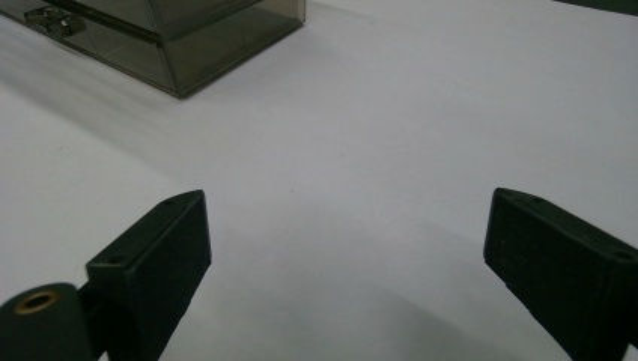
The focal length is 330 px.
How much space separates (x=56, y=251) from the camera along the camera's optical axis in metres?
0.129

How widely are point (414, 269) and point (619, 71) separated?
235mm

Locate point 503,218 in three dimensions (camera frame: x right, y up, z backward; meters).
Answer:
(0.047, -0.010, -0.083)

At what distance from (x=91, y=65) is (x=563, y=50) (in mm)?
348

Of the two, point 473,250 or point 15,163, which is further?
point 15,163

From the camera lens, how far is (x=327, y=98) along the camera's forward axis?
0.201m

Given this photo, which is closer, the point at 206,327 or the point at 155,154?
the point at 206,327

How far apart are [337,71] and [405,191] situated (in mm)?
110

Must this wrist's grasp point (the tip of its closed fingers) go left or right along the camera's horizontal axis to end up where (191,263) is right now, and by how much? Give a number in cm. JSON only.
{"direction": "left", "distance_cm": 4.0}

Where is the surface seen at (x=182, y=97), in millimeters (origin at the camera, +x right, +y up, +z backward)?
(-81, 50, -195)

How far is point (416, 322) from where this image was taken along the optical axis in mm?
113

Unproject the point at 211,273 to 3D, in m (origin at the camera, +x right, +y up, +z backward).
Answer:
(-0.040, -0.035, -0.123)

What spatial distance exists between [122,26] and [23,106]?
7.7 centimetres

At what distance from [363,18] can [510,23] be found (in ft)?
0.431

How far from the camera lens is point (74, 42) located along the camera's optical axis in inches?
8.75

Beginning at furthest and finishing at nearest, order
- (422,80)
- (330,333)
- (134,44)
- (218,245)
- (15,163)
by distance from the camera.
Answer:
(422,80)
(134,44)
(15,163)
(218,245)
(330,333)

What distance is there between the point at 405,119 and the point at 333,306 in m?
0.117

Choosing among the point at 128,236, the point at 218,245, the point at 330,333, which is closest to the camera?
the point at 128,236

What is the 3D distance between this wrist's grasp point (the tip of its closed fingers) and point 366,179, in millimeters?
47

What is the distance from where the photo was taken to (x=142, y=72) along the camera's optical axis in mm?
200

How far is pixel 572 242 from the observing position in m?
0.065

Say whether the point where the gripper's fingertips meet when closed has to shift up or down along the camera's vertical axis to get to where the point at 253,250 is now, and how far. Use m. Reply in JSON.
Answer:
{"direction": "down", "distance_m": 0.021}

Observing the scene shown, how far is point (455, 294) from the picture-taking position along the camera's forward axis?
12.0 cm

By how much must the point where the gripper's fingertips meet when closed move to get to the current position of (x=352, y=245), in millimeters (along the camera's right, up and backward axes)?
(5, -20, -20)

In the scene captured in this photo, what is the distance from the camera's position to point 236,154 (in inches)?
6.55

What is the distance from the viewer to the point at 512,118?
0.192m

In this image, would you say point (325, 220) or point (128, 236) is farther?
point (325, 220)
